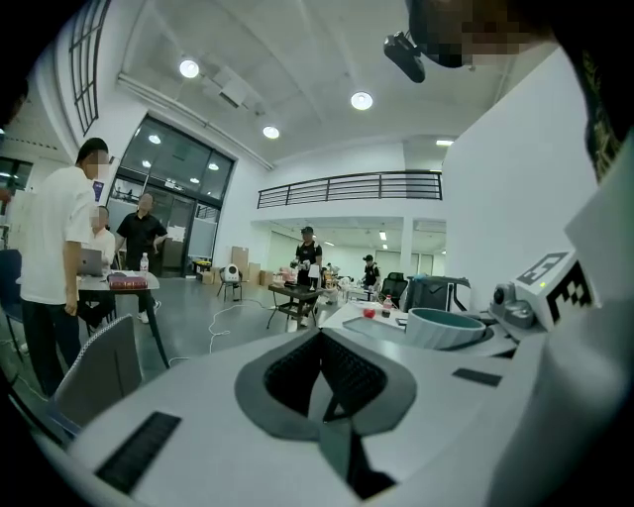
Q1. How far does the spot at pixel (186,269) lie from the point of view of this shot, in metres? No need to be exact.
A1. 3.82 metres

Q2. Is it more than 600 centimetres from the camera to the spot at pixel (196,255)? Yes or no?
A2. no

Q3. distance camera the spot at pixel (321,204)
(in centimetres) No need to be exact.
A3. 409 centimetres

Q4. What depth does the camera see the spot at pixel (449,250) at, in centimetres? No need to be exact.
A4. 243 centimetres

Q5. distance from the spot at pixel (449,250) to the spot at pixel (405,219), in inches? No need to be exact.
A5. 45 inches

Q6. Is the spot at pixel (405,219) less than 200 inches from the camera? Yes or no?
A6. yes

